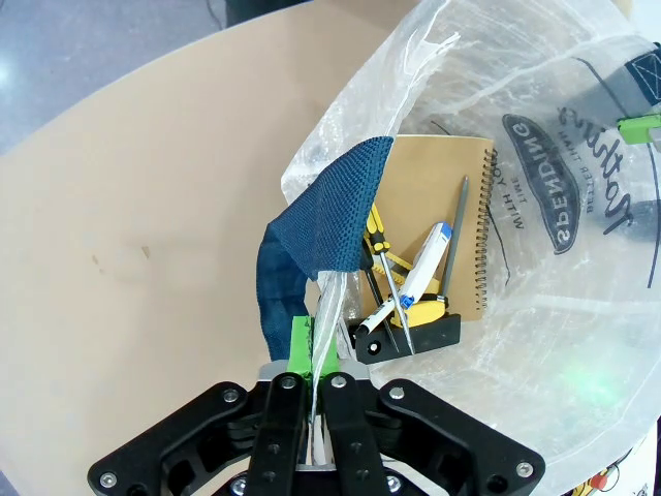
**distance from camera to the white-and-blue pen @ x=423, y=267 (m)?**
0.243 m.

**Say which is nearer to the lens: the navy strap @ x=320, y=216 or the brown spiral notebook @ x=434, y=197.**
The navy strap.

**farther from camera: the black block @ x=434, y=333 than the point at x=44, y=197? (yes/no)**
No.

**Range to the point at x=180, y=157 (m)?**
0.359 m.

**Is the point at x=55, y=155 more than 0.2 m from where the picture was taken? (yes/no)**
Yes.

**does the point at x=226, y=68 exceed 0.9 m in distance from the camera
(yes/no)**
No.

**From where this photo was taken, how far away is the point at x=102, y=453 (m)?**
0.327 m.

